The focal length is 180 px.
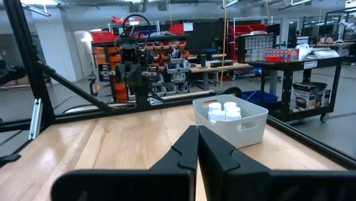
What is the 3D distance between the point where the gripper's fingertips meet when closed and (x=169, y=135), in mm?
444

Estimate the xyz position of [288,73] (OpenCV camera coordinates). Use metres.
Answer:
(1.374, -0.358, 2.165)

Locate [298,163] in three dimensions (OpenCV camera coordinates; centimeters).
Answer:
(26.6, 13.3, 38.3)

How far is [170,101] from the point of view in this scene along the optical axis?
84.2cm

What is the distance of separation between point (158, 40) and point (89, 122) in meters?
2.466

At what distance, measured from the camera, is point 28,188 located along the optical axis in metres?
0.363

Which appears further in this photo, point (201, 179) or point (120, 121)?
point (120, 121)

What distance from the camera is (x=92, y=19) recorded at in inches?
183.34

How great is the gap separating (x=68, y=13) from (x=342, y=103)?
6.338 m

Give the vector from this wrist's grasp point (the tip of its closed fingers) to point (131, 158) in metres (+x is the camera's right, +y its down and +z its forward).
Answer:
(-0.126, 0.121, 0.335)

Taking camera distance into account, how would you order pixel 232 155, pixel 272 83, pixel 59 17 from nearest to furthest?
pixel 232 155 < pixel 272 83 < pixel 59 17

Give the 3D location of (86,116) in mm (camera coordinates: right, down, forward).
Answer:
(-378, 58, 734)

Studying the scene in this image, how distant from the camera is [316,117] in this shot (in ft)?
8.552

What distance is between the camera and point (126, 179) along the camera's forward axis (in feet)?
0.109

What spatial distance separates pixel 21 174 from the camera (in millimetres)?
408

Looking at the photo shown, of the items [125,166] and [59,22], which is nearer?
[125,166]

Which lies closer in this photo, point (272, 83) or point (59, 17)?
point (272, 83)

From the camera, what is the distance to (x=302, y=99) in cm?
250.2

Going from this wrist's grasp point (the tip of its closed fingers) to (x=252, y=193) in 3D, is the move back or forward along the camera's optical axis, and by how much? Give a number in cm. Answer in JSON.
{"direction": "back", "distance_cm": 6.9}

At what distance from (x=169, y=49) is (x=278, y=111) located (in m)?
1.936

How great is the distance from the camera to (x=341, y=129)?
223.6 cm

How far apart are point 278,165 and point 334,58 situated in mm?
2599

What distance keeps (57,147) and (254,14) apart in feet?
18.999

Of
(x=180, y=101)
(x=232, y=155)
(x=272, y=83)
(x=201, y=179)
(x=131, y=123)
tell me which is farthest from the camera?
(x=272, y=83)

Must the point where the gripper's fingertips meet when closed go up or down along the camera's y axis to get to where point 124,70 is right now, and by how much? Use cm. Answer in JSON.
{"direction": "up", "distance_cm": 11.8}

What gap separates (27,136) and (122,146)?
407 mm

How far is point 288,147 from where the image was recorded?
0.441 metres
